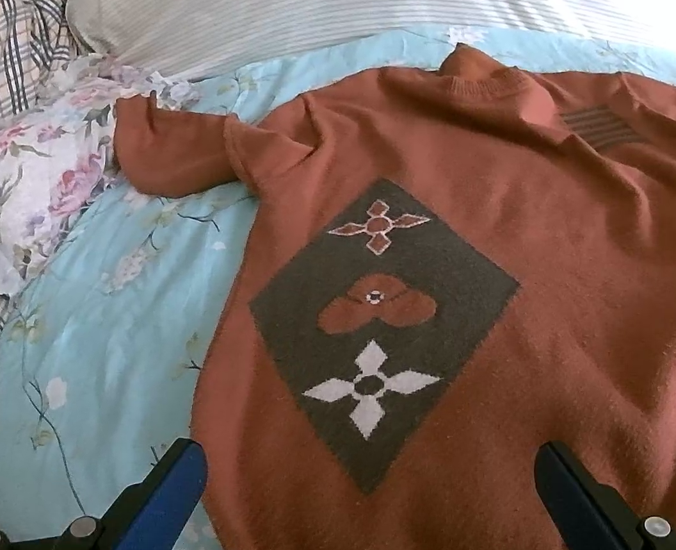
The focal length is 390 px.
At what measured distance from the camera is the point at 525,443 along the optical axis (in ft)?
0.536

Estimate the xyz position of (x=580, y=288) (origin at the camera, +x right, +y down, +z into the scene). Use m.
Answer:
(0.152, 0.005, 0.215)

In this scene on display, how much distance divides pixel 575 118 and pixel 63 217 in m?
0.681

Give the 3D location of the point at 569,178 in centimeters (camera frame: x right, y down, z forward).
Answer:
(19.1, -8.8, 28.6)

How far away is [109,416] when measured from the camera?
0.840 ft

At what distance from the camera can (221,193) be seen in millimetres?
430

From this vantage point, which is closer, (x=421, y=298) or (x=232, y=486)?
(x=232, y=486)

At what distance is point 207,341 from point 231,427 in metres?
0.087

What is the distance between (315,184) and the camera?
1.204ft

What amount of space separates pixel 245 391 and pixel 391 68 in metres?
0.452

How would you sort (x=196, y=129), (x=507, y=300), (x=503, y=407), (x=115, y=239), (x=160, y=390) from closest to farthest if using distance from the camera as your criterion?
1. (x=503, y=407)
2. (x=507, y=300)
3. (x=160, y=390)
4. (x=115, y=239)
5. (x=196, y=129)

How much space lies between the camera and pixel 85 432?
25.1 centimetres

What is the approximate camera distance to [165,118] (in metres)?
0.557

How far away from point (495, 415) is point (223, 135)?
450mm

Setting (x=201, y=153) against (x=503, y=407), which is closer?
(x=503, y=407)

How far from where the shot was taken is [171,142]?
524mm

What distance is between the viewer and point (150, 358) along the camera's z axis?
28.6 centimetres

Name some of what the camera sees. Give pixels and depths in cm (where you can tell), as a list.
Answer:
- floral pillow [27,180]
- pale blue floral bed sheet [78,359]: 31.2 cm
- rust-orange sweater [571,257]: 23.2 cm
